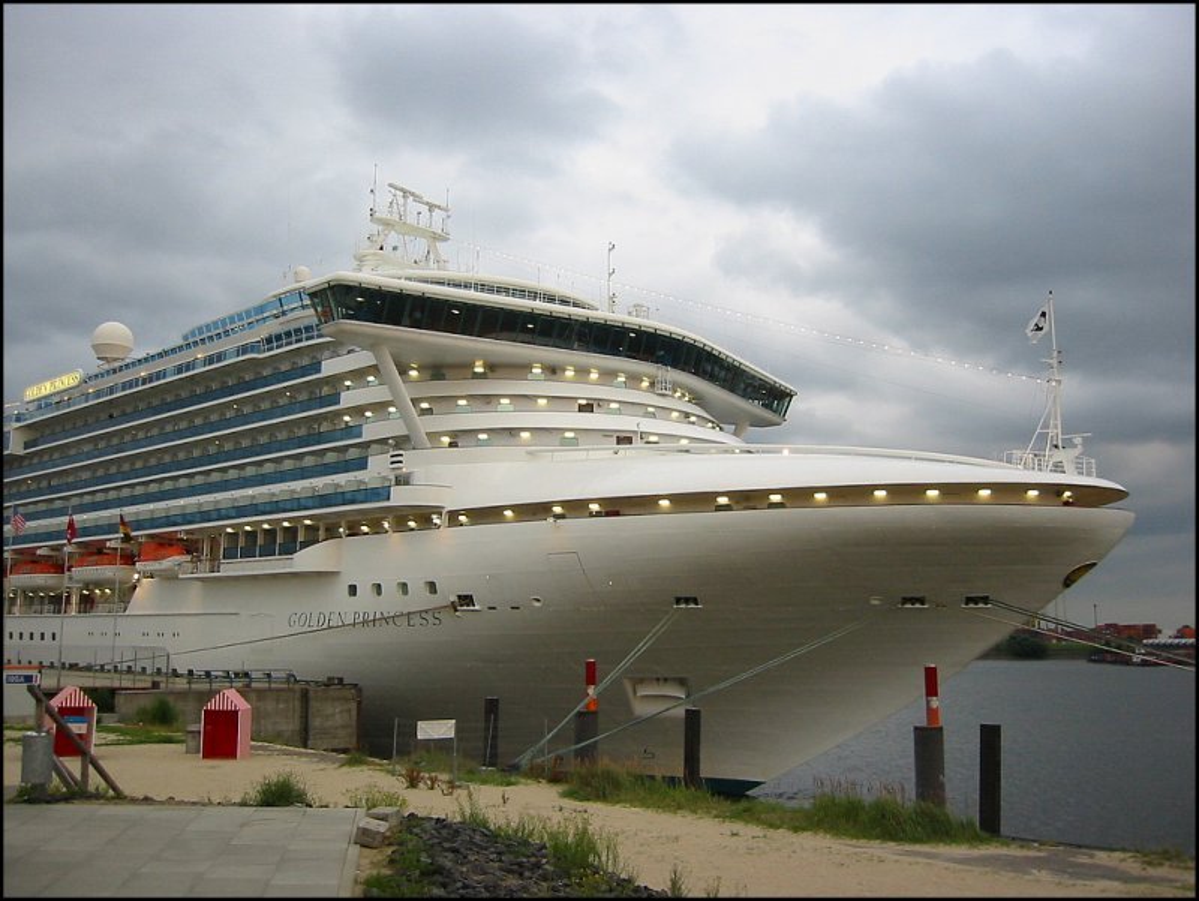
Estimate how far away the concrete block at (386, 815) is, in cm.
1105.1
